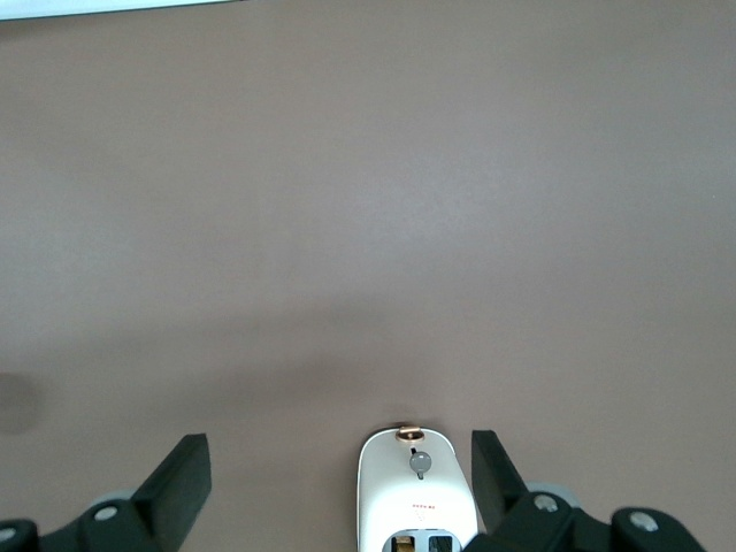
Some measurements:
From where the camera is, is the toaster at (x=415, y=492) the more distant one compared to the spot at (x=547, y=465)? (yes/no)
no

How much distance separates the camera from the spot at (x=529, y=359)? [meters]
Approximately 0.634 m.

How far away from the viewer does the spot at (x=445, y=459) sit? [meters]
I'd say 0.543 m.

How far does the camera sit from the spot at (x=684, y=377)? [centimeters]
I'd say 63.6 cm.

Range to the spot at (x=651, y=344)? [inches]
About 24.9 in.

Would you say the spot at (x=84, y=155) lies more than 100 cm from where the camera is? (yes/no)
no

